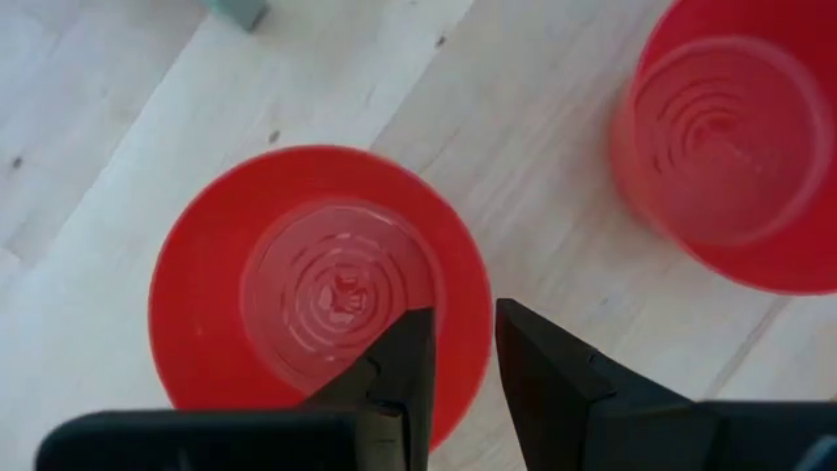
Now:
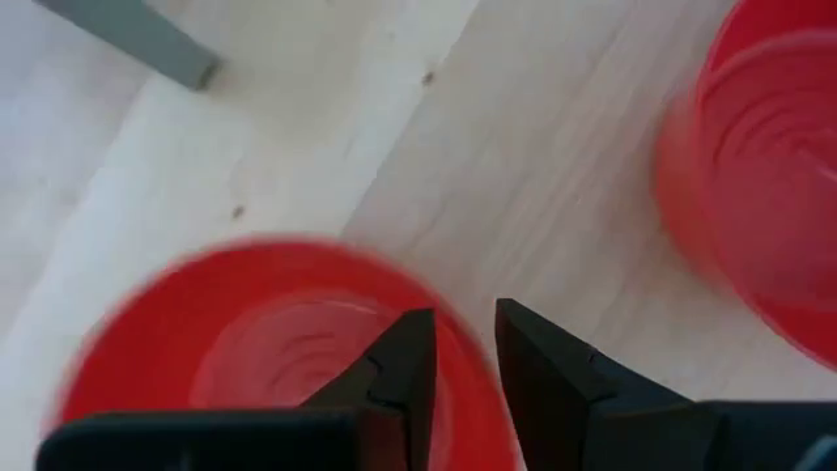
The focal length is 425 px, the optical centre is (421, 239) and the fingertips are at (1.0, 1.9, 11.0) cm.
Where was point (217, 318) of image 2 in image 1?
[253, 220]
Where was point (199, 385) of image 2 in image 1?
[245, 284]
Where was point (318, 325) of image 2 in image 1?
[342, 227]
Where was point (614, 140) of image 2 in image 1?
[579, 107]
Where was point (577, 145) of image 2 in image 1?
[551, 108]
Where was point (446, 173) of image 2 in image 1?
[448, 119]
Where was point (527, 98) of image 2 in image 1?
[516, 67]
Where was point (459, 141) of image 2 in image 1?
[460, 96]
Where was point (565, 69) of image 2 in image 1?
[547, 47]
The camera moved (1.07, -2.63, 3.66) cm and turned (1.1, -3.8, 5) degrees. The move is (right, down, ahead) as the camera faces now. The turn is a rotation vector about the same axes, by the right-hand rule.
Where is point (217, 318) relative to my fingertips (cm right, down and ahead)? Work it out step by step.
Match in image 1: (253, 220)
Lens distortion: small
Without the rotation = (253, 220) rotated by (-1.1, 3.8, -5) degrees = (284, 242)
Parallax in y = 242 - 318 = -76 px
Pixels from centre = 242 - 239 = 3 px
Depth = (focal length · move down - pixels from centre · move ahead) / parallax = (425 · (-2.63) - 3 · 3.66) / (-76) = (-1117.75 - 10.98) / (-76) = -1128.73 / (-76) = 14.9 cm
Right of the camera = (x - centre x) · depth / focal length = (217 - 421) · 14.9 / 425 = -7.2 cm
Down from the camera = (y - centre y) · depth / focal length = (318 - 239) · 14.9 / 425 = 2.8 cm
Offset = (right, down, depth) - fingertips = (-7.2, 2.8, 14.9) - (1.0, 1.9, 11.0) = (-8.2, 0.9, 3.9) cm
Between the fingers? no
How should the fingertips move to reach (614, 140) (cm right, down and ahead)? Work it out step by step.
Match in image 1: (579, 107)
Lens distortion: small
Without the rotation = (579, 107) rotated by (-1.1, 3.8, -5) degrees = (599, 98)
Parallax in y = 98 - 140 = -42 px
Pixels from centre = 98 - 239 = -141 px
Depth = (focal length · move down - pixels from centre · move ahead) / parallax = (425 · (-2.63) - (-141) · 3.66) / (-42) = (-1117.75 - (-516.06)) / (-42) = -601.69 / (-42) = 14.3 cm
Right of the camera = (x - centre x) · depth / focal length = (614 - 421) · 14.3 / 425 = 6.5 cm
Down from the camera = (y - centre y) · depth / focal length = (140 - 239) · 14.3 / 425 = -3.3 cm
Offset = (right, down, depth) - fingertips = (6.5, -3.3, 14.3) - (1.0, 1.9, 11.0) = (5.5, -5.2, 3.3) cm
Between the fingers? no
